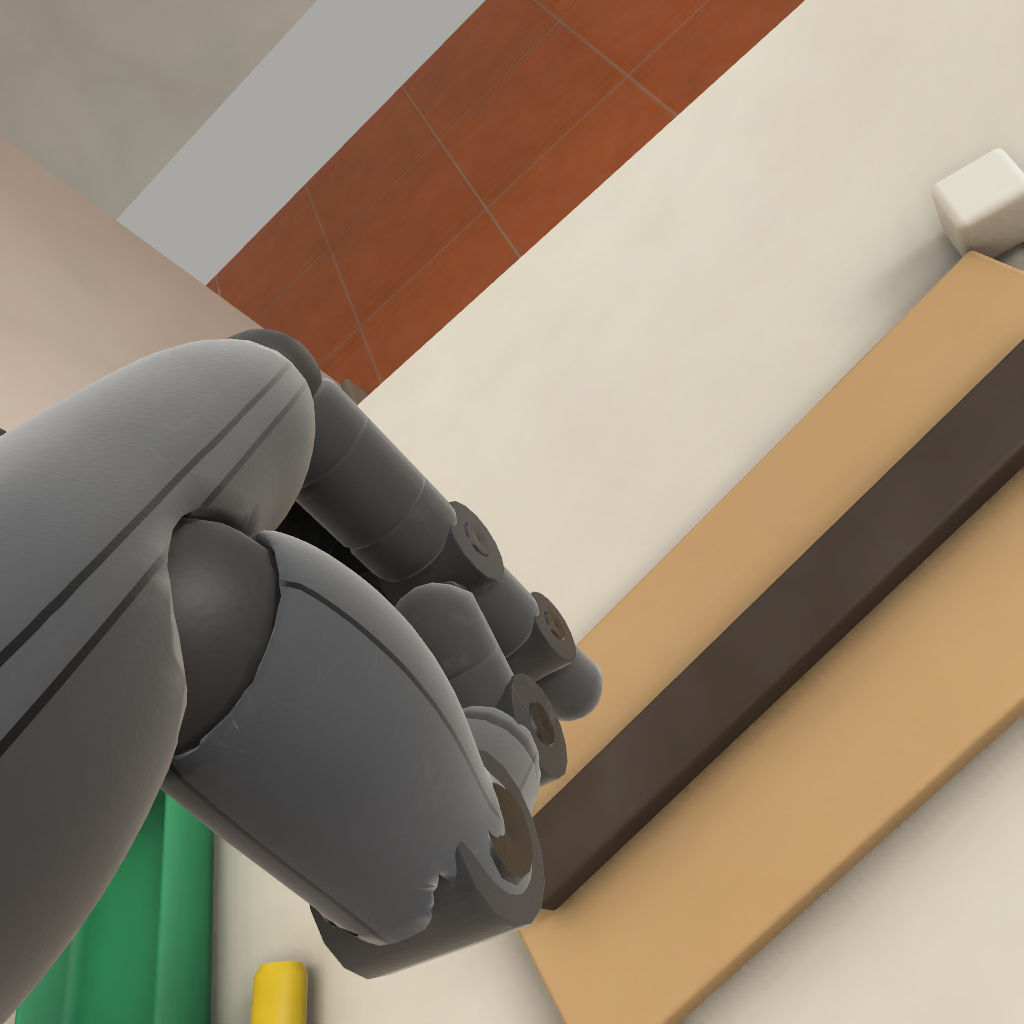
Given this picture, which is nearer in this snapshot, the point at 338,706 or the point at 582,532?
the point at 338,706

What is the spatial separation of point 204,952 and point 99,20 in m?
3.531

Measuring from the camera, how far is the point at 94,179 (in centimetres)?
334.5

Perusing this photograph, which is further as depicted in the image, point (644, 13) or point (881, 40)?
point (644, 13)

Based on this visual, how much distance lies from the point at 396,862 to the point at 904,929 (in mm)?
185

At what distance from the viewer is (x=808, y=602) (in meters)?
0.249

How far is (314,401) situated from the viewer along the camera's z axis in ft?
0.443

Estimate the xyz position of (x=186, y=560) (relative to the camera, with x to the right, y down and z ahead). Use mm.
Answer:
(-32, 5, 83)

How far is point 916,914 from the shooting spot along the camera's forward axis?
0.726 ft

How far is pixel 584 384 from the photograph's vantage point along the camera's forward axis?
1.235 ft

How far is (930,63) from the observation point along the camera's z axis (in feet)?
1.113

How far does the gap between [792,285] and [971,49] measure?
0.114 metres

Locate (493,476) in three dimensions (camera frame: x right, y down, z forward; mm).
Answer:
(-8, -16, 386)

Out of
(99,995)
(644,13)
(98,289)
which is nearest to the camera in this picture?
(99,995)

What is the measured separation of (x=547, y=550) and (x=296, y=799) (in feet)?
0.867

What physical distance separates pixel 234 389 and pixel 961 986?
0.222 metres

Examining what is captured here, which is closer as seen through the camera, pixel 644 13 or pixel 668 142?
pixel 668 142

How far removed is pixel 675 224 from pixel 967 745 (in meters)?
0.257

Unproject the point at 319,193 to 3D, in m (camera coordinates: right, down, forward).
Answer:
(-0.554, -0.916, 2.441)

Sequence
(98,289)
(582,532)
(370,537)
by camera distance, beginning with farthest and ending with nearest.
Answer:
(98,289), (582,532), (370,537)

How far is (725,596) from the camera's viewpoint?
0.277m

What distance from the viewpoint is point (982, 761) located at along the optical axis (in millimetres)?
227

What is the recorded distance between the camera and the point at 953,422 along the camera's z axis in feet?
0.808
